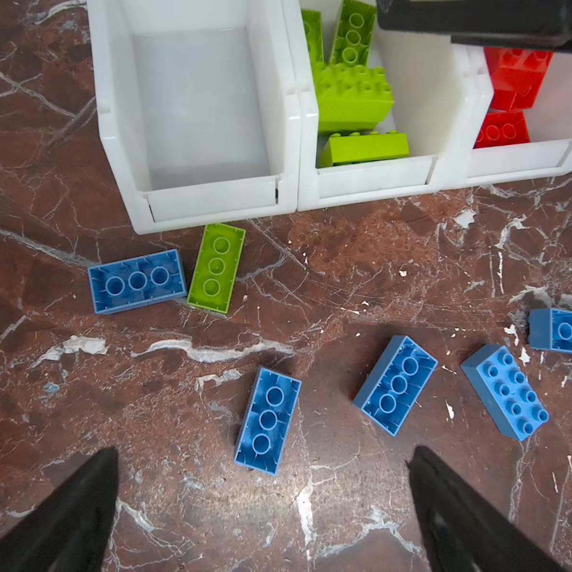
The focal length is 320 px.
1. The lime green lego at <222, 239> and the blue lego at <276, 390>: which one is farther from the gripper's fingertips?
The lime green lego.
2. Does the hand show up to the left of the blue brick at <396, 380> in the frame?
Yep.
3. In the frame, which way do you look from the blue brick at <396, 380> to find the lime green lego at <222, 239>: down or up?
Up.
